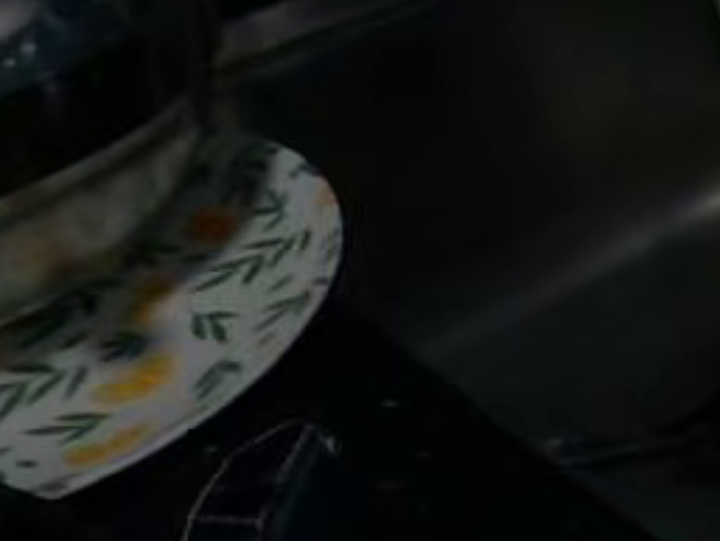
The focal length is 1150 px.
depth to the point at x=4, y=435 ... 25.2 cm.
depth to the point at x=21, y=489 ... 23.6 cm.
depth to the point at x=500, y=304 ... 57.2 cm.
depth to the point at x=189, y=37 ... 31.3 cm.
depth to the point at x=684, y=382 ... 52.1 cm.
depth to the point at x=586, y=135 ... 58.1 cm.
